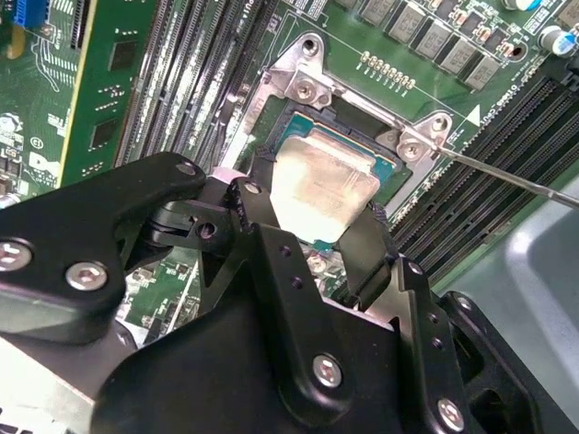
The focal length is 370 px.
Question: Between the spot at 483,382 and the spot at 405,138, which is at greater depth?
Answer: The spot at 405,138

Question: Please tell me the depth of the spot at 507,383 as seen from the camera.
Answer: 9.0 cm

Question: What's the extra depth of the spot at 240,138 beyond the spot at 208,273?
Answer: 3.8 cm

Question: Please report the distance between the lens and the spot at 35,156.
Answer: 15.6 cm

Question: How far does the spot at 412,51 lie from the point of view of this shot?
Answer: 12.2 cm

